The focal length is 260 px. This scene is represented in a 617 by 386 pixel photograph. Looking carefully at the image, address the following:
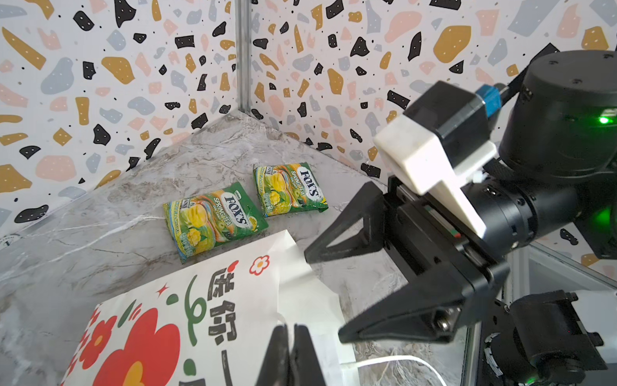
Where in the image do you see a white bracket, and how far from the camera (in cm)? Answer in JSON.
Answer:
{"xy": [428, 165], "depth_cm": 13.4}

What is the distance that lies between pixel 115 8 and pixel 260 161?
1.243 feet

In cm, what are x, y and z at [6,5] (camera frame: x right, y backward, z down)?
(-40.4, -32.9, -23.5)

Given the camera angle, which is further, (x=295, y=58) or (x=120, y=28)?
(x=295, y=58)

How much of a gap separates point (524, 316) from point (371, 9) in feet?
1.87

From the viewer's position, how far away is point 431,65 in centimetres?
56.5

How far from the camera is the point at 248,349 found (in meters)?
0.17

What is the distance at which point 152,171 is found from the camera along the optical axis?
0.57 metres

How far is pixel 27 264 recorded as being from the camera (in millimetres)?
395

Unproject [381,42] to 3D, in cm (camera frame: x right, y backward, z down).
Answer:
(15.7, -58.6, -30.7)

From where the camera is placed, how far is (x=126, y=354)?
8.47 inches

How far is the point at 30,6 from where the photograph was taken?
1.146 ft

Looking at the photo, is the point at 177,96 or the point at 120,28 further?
the point at 177,96

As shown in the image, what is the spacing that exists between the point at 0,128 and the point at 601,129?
667mm

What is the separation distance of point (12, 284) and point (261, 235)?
389 millimetres

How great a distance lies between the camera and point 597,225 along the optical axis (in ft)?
0.64

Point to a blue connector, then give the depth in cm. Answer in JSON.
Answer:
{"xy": [490, 95], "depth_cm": 13.2}

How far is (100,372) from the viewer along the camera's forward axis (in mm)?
219

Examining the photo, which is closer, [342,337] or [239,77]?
[342,337]
